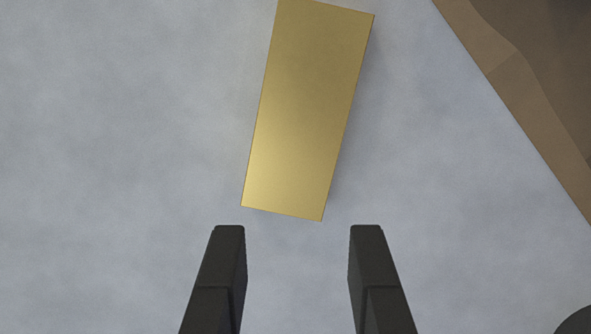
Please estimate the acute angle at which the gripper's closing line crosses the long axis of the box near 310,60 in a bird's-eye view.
78°
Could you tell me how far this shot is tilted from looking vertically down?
19°
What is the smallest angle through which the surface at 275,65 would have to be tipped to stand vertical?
90°
